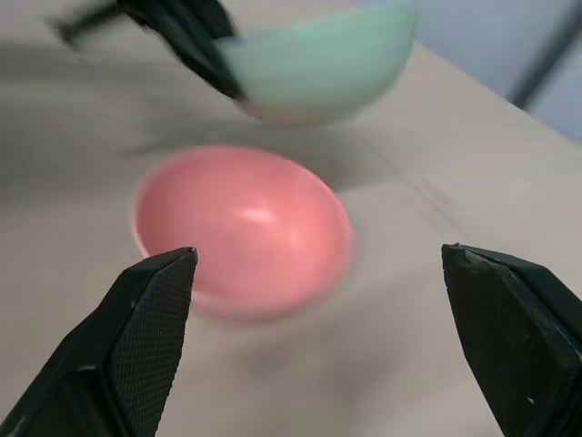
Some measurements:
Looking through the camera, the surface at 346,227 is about 26.7 centimetres away.
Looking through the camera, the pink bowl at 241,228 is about 27.7 centimetres away.
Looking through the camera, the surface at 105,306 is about 6.7 centimetres away.
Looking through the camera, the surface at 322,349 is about 23.1 centimetres away.
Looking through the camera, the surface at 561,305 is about 6.4 centimetres away.
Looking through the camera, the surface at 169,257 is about 8.9 centimetres away.
